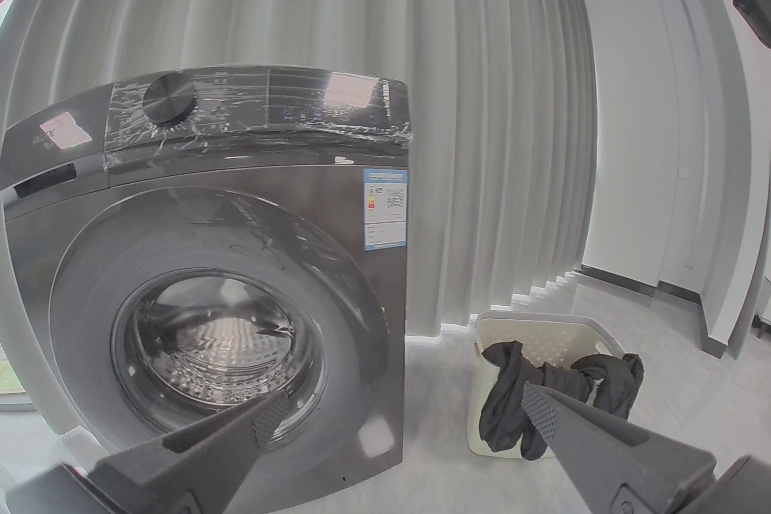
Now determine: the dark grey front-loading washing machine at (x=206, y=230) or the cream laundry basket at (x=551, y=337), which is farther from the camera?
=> The cream laundry basket
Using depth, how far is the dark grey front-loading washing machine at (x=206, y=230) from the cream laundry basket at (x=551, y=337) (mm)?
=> Approximately 841 mm
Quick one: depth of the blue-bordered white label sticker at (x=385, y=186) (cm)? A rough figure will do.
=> Approximately 33 cm
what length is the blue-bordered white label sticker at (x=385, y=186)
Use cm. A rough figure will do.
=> Approximately 11 cm
